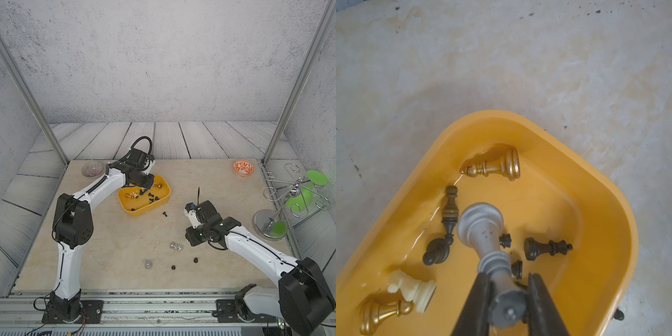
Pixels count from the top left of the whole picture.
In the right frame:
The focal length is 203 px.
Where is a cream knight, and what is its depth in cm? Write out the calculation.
Pixel: (412, 287)
Edge pixels: (389, 280), (431, 298)
Size in pixels = √((431 - 389)² + (298 - 280)²) = 46 px
Physical size ≈ 4.0 cm
Depth = focal length × physical size / size in pixels = 203 × 4.0 / 46 = 17.7 cm
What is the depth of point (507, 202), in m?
0.20
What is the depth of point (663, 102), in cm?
22.9
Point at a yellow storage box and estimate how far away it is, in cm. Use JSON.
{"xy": [628, 221], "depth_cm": 14.3}
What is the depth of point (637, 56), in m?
0.23
